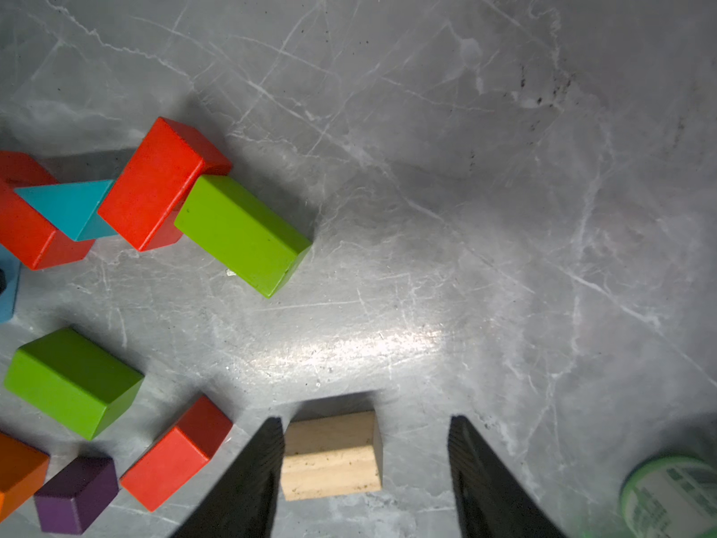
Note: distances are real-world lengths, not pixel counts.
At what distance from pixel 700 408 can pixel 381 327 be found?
0.645 ft

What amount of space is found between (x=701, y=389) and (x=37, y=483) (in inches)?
17.80

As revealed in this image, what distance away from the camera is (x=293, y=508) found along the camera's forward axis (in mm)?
222

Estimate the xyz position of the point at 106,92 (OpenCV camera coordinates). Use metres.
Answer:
(-0.144, -0.094, 0.167)

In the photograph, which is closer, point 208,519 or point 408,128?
point 208,519

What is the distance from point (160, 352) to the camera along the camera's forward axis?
7.90 inches

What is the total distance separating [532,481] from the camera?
8.03 inches

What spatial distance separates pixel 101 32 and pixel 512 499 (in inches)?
10.27

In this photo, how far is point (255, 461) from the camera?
0.082m

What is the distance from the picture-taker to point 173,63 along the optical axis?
162 mm

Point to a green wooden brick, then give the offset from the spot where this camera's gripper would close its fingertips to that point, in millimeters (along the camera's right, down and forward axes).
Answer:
(241,232), offset (-57, -66, 53)

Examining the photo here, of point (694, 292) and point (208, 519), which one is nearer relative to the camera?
point (208, 519)

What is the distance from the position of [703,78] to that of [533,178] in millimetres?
89

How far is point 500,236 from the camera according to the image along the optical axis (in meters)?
0.172

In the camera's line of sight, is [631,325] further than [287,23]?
Yes

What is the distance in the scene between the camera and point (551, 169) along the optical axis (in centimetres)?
16.4

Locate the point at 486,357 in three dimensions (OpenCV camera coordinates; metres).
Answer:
(0.079, 0.051, 0.188)

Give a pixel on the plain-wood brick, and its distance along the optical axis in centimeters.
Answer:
(330, 454), 17.6 centimeters

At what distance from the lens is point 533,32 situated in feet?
0.496
